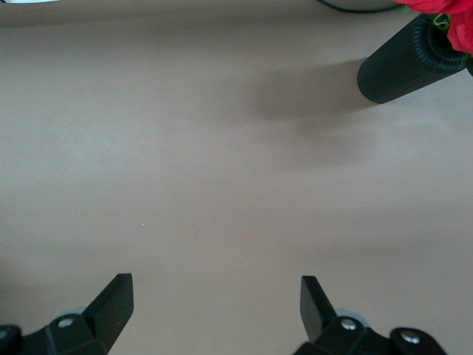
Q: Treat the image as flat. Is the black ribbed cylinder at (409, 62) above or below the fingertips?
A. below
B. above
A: B
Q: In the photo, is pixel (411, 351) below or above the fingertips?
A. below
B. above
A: A
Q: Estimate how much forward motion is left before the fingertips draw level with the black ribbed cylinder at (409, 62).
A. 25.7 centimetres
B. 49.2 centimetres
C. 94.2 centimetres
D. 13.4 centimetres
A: A
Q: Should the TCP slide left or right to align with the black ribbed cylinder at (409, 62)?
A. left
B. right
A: B
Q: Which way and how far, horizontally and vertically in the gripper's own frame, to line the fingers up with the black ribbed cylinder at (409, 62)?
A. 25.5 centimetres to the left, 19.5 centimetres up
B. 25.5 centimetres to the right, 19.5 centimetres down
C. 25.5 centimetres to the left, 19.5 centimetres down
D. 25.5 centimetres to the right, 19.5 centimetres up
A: D
